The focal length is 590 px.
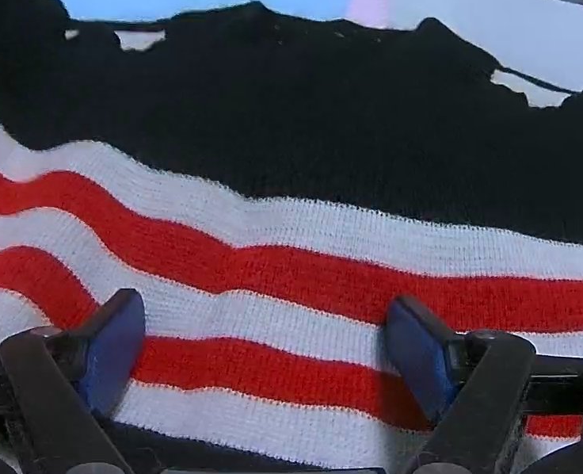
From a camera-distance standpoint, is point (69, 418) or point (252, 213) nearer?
point (69, 418)

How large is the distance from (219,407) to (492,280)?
3.37 inches

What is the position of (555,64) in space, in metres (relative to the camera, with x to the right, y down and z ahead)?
(0.142, -0.088, 0.283)

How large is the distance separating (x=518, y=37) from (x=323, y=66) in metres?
0.13

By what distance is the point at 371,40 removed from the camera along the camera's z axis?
27.3 centimetres

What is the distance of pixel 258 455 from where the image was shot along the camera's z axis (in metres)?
0.13

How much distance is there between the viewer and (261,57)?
0.26 metres

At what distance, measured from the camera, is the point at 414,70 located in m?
0.26

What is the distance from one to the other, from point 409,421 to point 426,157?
102 millimetres

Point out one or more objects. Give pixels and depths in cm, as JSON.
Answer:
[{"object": "small knit sweater", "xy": [349, 172], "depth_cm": 19.3}]

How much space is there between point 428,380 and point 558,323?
0.07 meters

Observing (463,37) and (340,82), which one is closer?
(340,82)

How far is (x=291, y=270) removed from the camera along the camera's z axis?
0.534ft

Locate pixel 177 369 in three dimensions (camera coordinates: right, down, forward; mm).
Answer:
(-28, 34, 146)

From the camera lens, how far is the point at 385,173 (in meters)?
0.20

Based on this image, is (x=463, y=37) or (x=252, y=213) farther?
(x=463, y=37)

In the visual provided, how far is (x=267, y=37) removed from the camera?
0.892 ft

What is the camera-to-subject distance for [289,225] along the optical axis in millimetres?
173
